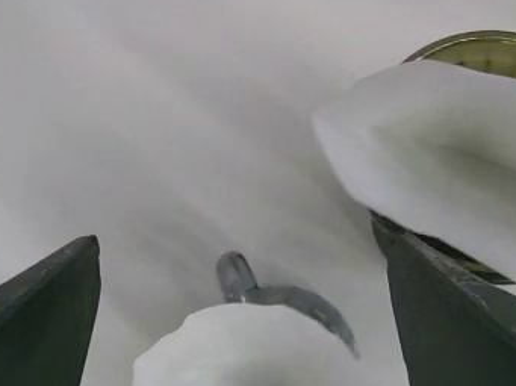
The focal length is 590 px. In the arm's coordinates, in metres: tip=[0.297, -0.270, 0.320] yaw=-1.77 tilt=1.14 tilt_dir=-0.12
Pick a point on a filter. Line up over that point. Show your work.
Filter: pixel (472, 167)
Where the gripper would land: (322, 299)
Offset right in the image ≈ 0.076 m
Offset up in the image ≈ 0.043 m
Image right, in the arm's axes = (cos(yaw), sin(yaw)) = (cos(-1.77), sin(-1.77)) = (-0.198, -0.980)
Image up, in the arm's axes = (-sin(yaw), cos(yaw)) = (0.980, -0.198)
Move = offset right · image right + offset up · image up = 0.076 · (-0.198, -0.980) + 0.043 · (0.980, -0.198) = (0.027, -0.083) m
Target = tip + move = (0.297, -0.270) + (0.027, -0.083) = (0.324, -0.353) m
Distance to move = √(0.027² + (-0.083)²) = 0.087 m
Lined up before moving (within 0.02 m)? 0.087 ≥ 0.02, so no
